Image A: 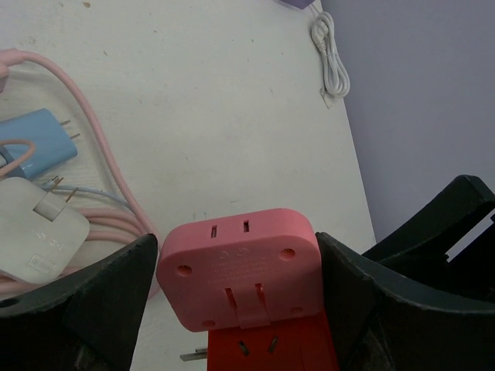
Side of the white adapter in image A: left.
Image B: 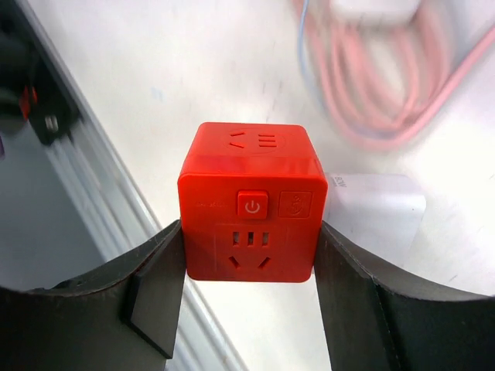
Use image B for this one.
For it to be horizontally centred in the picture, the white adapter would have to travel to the left.
